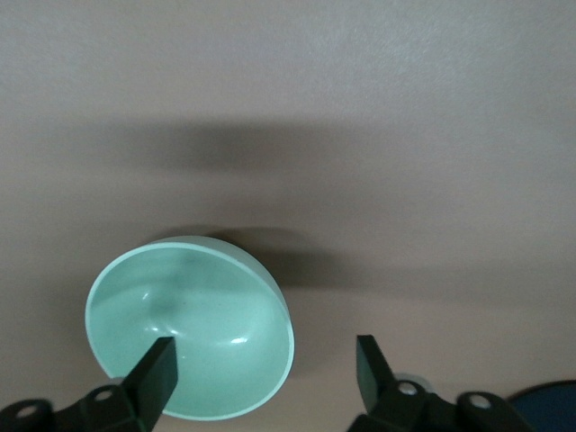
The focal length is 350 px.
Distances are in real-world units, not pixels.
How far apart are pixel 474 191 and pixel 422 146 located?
0.047 metres

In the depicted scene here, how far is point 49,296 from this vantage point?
11.10 inches

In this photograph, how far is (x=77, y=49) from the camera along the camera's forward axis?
8.48 inches

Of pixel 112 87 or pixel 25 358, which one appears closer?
pixel 112 87

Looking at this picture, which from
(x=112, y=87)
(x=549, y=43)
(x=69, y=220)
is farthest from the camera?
(x=69, y=220)

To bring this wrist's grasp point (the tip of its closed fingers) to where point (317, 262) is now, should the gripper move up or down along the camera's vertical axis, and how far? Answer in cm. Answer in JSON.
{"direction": "up", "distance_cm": 2.7}

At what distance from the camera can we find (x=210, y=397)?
255mm

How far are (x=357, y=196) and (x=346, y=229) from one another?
2.4cm

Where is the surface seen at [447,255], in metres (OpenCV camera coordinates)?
(0.110, 0.026, 0.242)

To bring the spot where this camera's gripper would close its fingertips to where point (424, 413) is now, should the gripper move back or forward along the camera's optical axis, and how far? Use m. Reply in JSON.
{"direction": "back", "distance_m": 0.066}

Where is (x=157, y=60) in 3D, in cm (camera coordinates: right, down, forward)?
(-8.2, -9.7, 21.4)

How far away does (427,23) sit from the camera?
196 millimetres

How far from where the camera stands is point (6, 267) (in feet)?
0.903

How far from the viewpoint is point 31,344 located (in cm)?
30.0

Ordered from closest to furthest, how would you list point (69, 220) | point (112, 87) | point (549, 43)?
point (549, 43) → point (112, 87) → point (69, 220)

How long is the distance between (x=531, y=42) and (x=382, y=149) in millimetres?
99

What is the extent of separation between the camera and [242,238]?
0.250 metres

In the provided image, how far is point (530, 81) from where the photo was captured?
0.661 feet

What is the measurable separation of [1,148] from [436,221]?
30.5 cm

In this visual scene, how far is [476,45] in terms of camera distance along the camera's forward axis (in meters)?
0.197

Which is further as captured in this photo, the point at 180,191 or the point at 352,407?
the point at 352,407

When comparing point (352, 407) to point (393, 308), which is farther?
point (352, 407)

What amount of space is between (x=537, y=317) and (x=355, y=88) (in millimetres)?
212

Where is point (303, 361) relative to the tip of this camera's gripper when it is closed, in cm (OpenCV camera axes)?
(2.2, 5.8, 12.0)

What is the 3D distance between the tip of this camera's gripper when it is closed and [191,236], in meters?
0.102

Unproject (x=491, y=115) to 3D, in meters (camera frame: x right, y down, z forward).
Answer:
(0.122, -0.062, 0.209)

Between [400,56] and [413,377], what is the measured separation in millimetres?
239
